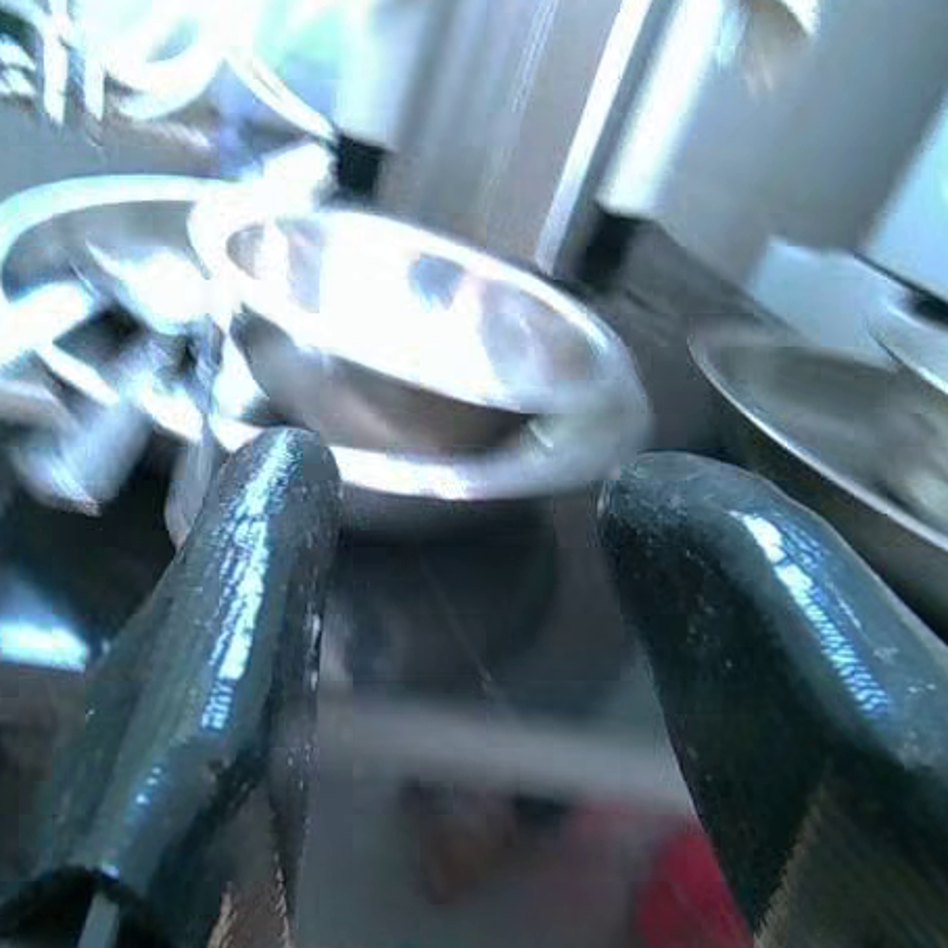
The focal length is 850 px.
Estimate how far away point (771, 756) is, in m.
0.065
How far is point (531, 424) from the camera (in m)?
0.204
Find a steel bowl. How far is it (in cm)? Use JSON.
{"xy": [387, 333], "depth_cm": 25.9}
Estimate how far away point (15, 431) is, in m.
0.186
